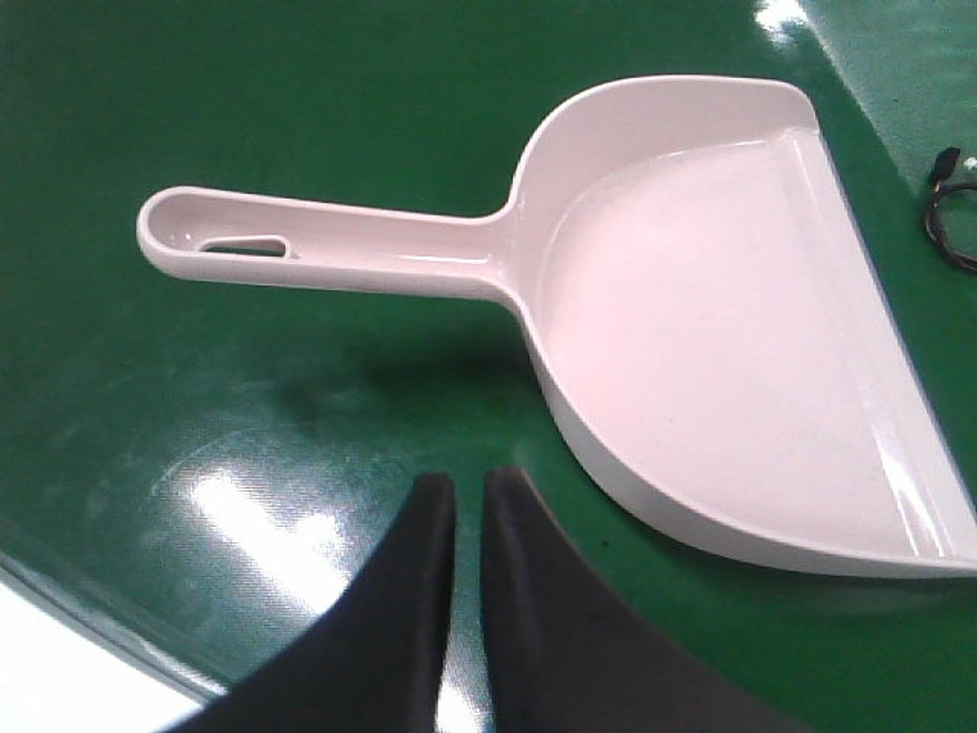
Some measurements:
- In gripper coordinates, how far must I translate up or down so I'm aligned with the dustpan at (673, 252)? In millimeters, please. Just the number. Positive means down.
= 20
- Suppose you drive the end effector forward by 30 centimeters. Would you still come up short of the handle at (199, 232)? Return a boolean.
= False
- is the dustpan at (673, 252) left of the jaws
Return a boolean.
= False
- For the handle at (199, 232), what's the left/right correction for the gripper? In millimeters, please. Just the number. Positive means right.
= -86
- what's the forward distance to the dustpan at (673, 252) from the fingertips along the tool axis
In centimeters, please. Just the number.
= 22.7
